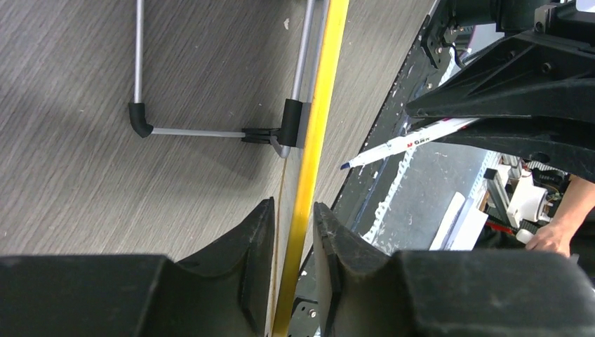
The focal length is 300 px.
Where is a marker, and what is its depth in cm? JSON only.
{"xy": [449, 126], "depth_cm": 19.2}
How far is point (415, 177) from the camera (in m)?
0.539
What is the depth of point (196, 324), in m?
0.050
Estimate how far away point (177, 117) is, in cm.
24.8
